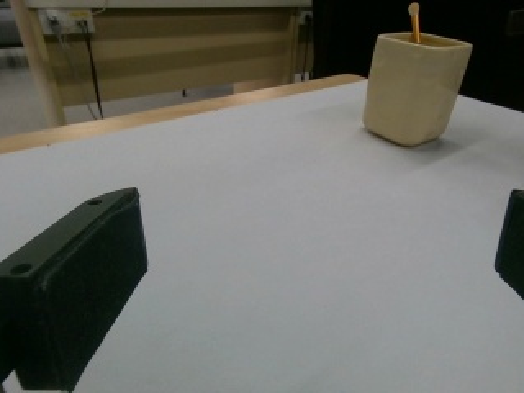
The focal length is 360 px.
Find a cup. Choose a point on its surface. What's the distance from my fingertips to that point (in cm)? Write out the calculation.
Where the fingertips would meet: at (314, 202), depth ≈ 11.2 cm
Cup: at (415, 90), depth ≈ 37.4 cm
Forward = object depth - fingertip depth = 37.4 - 11.2 = 26.2 cm
Right of the fingertips ≈ 12.9 cm
Down from the fingertips ≈ -11.4 cm
Straight-line distance = √(forward² + right² + down²) = √(26.2² + 12.9² + (-11.4)²) = 31.3 cm
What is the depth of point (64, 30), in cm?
127.6
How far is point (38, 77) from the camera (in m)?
1.456
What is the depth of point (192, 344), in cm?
18.7
